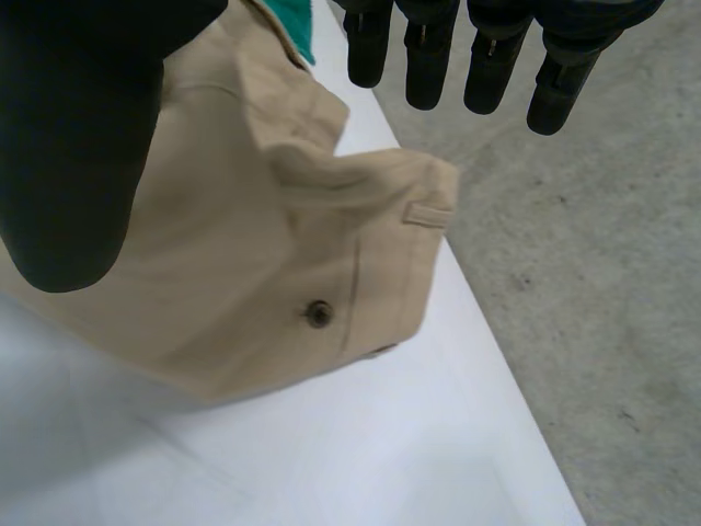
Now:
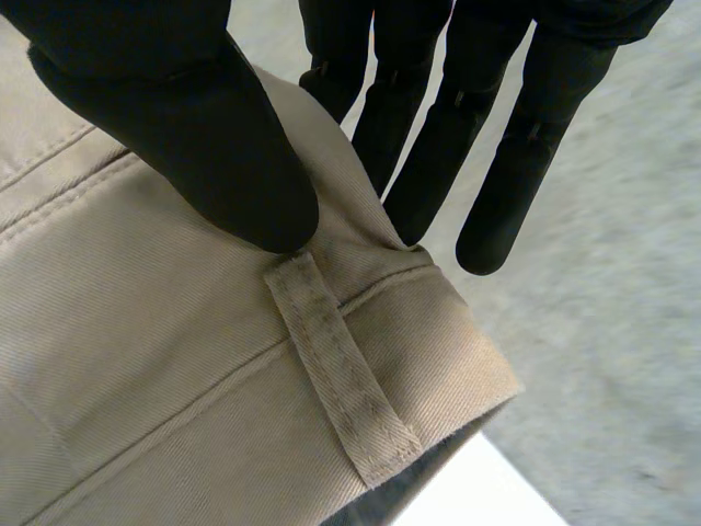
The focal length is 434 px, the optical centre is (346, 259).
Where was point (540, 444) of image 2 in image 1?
[544, 363]
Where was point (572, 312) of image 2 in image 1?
[623, 261]
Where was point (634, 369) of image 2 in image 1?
[658, 327]
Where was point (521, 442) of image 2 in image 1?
[528, 357]
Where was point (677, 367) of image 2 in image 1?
[700, 337]
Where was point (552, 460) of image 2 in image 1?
[548, 379]
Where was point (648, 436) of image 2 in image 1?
[644, 385]
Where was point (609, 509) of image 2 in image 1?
[581, 430]
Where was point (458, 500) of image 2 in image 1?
[460, 373]
